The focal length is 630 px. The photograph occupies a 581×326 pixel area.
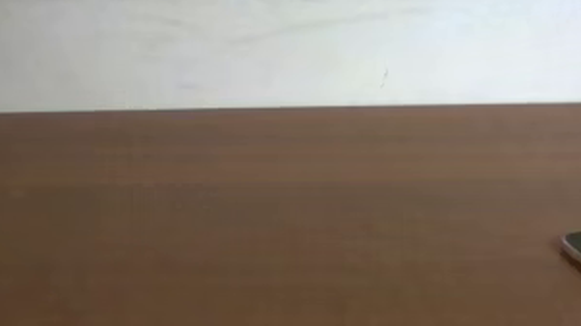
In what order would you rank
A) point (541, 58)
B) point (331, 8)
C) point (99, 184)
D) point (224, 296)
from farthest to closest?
point (541, 58), point (331, 8), point (99, 184), point (224, 296)

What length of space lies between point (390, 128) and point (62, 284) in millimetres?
332

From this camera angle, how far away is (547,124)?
0.60m

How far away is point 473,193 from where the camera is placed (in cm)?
48.9

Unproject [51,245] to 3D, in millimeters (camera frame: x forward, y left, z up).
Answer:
(412, 164, -57)

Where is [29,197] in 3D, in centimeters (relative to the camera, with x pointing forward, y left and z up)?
(46.4, 20.1, -2.7)

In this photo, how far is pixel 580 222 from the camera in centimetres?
45.8

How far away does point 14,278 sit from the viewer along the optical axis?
1.243 ft

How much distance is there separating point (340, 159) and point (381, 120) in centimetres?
9.2

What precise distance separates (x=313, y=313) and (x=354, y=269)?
0.167 feet

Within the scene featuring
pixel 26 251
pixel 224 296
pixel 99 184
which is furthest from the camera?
pixel 99 184

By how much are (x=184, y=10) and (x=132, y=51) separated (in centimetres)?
6.4

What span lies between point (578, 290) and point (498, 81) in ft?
0.95

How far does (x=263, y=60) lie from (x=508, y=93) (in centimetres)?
24.1

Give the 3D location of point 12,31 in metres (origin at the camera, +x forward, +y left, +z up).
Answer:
(0.570, 0.262, 0.124)

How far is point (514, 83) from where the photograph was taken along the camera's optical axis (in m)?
0.64

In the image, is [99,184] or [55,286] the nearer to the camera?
[55,286]

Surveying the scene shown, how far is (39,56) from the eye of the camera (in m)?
0.58

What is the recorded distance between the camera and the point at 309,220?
0.45 meters

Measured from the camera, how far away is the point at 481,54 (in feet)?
2.03

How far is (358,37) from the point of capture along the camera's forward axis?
1.976 ft

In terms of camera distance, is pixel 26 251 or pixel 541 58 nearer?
pixel 26 251
